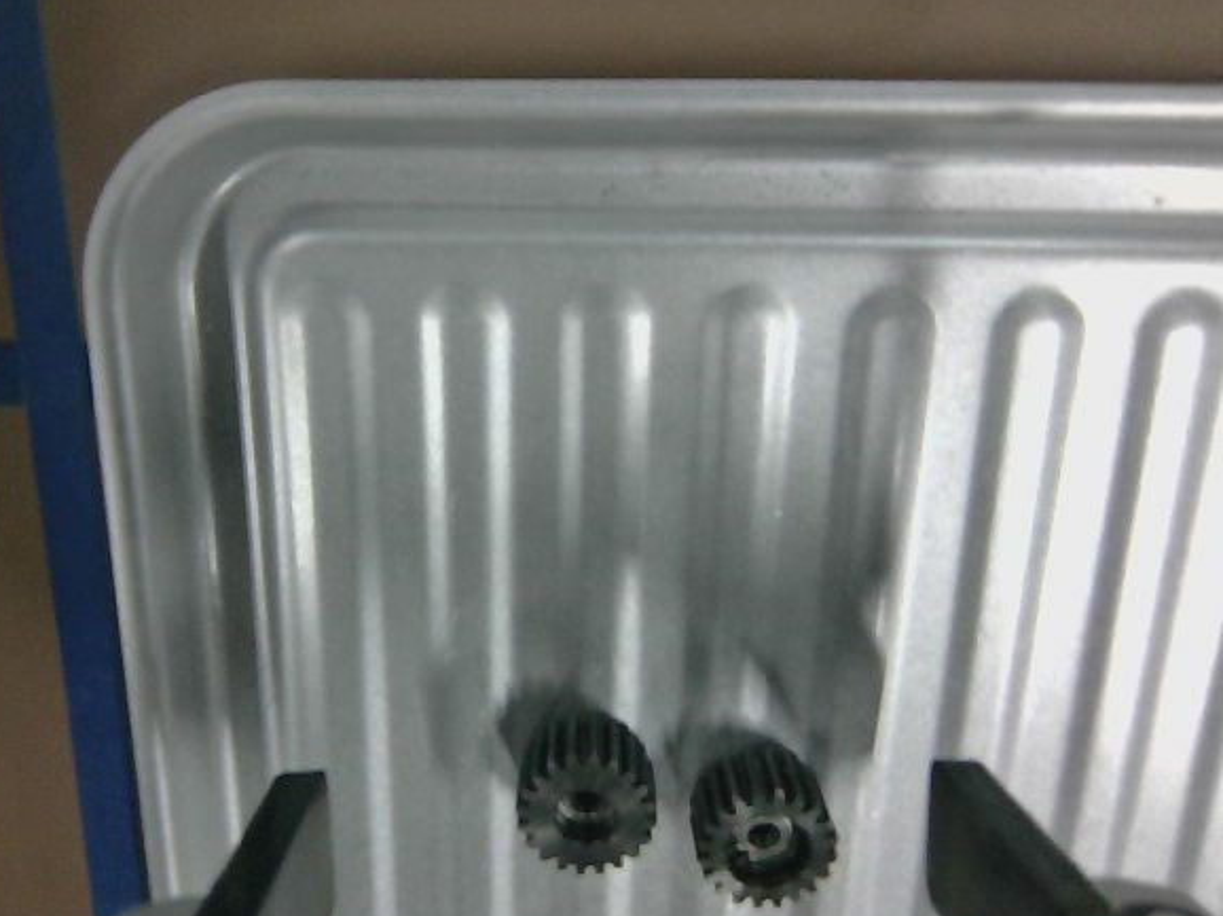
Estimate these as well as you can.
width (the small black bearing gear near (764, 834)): 0.021 m.
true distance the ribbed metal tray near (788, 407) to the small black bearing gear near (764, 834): 0.070 m.
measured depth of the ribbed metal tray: 0.148 m.
